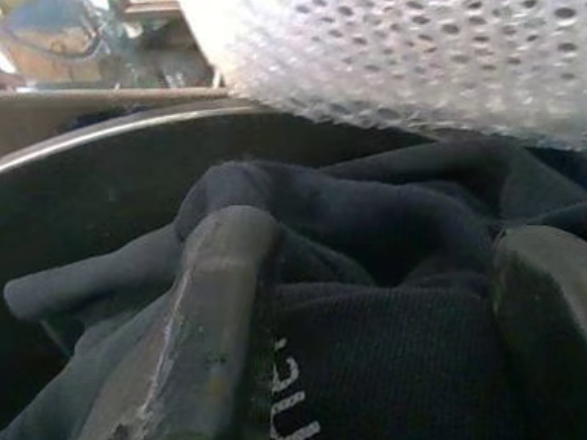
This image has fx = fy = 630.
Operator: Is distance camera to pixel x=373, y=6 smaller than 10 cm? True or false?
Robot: false
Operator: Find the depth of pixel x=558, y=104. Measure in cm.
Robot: 16.5 cm
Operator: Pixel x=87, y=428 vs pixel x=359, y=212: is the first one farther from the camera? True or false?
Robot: false
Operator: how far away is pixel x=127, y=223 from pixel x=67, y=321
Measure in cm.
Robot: 5.8 cm
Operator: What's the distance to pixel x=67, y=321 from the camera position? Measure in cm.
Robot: 20.7 cm
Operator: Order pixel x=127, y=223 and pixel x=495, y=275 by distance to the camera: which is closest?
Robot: pixel x=495, y=275
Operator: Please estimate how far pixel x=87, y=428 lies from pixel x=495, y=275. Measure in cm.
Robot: 5.8 cm
